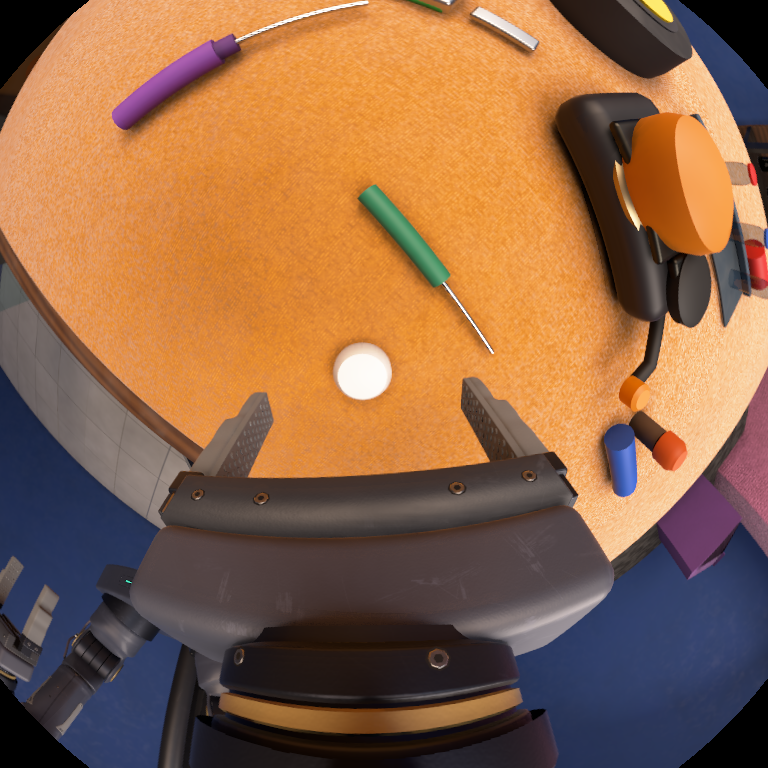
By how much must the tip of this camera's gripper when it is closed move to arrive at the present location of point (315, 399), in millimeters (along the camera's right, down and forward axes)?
(-45, 3, 71)

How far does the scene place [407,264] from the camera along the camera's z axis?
192 millimetres

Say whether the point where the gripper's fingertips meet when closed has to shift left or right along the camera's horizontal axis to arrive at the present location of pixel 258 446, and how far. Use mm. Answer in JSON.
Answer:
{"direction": "left", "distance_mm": 53}

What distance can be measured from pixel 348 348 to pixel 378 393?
0.133 ft

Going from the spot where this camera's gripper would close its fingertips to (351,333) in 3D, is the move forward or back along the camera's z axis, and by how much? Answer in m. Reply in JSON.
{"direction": "forward", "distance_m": 0.049}

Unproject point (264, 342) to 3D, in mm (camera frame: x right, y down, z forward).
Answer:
(-92, -32, 210)

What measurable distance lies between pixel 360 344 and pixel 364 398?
41 millimetres

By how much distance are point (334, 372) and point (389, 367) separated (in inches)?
1.61

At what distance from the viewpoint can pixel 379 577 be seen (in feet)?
0.154

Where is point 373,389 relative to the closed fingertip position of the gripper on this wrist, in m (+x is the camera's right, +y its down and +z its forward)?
(0.003, -0.005, 0.053)

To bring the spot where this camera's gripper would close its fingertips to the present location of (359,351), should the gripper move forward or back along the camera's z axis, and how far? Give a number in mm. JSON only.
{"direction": "forward", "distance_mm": 43}

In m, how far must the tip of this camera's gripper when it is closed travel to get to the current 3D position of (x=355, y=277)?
0.090

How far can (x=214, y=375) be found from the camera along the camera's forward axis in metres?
0.219

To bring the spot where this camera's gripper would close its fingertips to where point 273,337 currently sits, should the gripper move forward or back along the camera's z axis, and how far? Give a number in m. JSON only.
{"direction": "forward", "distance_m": 0.046}

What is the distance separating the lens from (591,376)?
9.50 inches

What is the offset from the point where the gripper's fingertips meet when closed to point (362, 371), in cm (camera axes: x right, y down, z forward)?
(-0.5, -1.8, 4.5)

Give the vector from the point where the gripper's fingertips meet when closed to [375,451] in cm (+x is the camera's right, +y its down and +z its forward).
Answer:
(0.3, 5.2, 9.7)

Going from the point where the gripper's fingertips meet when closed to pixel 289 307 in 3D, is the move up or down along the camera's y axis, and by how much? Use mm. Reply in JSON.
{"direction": "up", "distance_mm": 65}

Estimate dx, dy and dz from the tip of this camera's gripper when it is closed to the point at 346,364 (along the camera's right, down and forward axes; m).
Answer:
(-0.016, -0.023, 0.044)

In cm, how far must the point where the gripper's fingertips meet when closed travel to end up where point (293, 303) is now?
9.4
